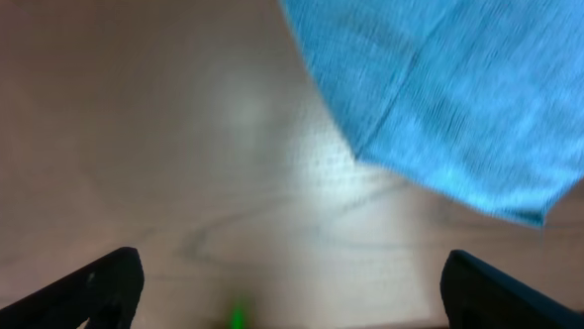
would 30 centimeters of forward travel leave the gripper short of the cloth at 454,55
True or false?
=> False
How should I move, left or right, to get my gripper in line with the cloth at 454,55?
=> Right
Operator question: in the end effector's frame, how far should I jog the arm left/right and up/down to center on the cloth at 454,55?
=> 9.4 centimeters to the right, then 4.2 centimeters up
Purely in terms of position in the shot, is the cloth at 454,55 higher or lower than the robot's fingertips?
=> Higher
